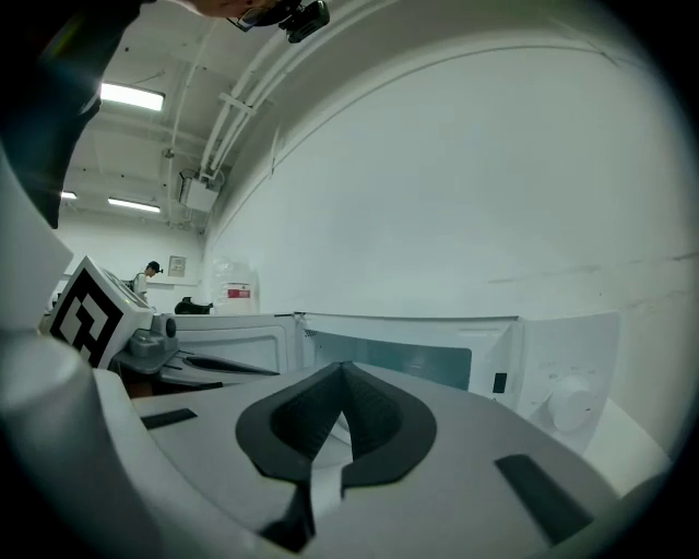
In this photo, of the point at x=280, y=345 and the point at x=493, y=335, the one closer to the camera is the point at x=493, y=335.
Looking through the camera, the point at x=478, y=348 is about 5.5 inches away.
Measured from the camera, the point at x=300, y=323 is 12.8 inches away.
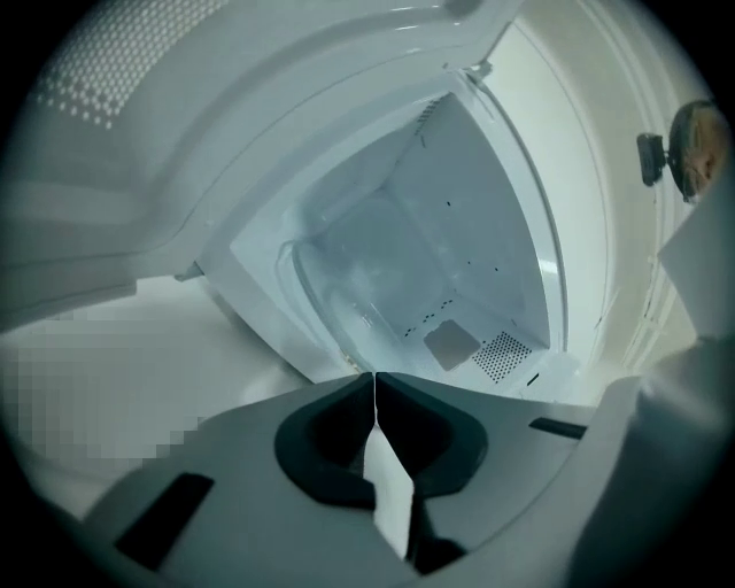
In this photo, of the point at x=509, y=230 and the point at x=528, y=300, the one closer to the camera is the point at x=509, y=230.
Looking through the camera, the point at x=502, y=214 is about 5.0 inches away.
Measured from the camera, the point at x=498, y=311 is 8.8 inches away.
